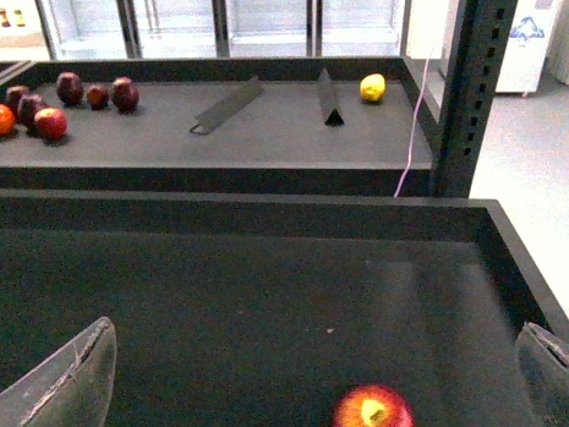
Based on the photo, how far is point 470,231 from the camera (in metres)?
0.794

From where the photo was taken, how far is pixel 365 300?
2.282 ft

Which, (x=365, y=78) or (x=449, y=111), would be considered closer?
(x=449, y=111)

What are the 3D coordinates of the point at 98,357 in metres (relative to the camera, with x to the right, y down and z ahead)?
(-0.034, 0.026, 0.088)

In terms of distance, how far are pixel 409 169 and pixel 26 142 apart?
35.51 inches

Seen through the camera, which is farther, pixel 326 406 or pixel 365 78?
pixel 365 78

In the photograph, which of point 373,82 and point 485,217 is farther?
point 373,82

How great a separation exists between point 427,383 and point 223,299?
296 mm

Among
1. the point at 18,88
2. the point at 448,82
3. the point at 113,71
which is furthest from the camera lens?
the point at 113,71

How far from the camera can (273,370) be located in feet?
1.928

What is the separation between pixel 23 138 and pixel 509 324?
44.49 inches

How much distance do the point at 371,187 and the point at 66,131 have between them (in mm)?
799

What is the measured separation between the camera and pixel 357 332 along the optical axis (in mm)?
642

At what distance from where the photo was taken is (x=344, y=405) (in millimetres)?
478

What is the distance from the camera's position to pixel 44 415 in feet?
0.235

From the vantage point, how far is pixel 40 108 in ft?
3.957

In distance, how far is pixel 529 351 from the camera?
96 mm

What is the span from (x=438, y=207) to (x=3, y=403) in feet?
2.499

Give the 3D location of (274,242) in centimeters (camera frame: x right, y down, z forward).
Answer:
(-1.7, 4.9, 81.3)

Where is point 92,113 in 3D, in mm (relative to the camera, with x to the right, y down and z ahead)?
(-523, -273, 1322)

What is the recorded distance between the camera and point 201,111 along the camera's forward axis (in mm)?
1299

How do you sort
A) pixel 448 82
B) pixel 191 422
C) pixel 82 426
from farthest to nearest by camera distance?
pixel 448 82 > pixel 191 422 > pixel 82 426

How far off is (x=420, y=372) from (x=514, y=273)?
0.672 feet
